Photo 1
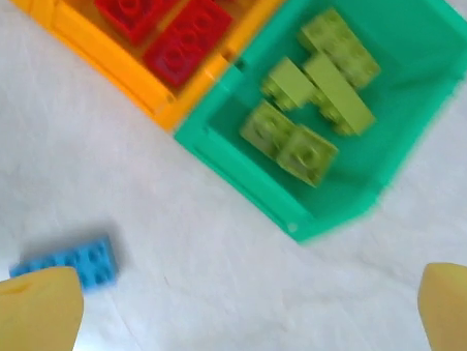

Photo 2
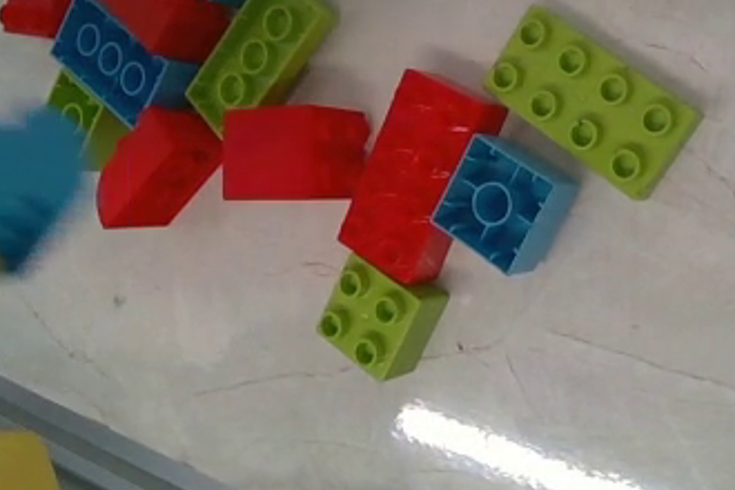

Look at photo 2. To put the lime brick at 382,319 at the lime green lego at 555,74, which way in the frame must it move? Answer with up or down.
up
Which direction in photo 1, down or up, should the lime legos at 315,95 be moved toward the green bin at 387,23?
up
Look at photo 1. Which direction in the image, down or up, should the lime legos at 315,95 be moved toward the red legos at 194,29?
up
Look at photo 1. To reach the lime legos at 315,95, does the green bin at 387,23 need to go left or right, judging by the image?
left
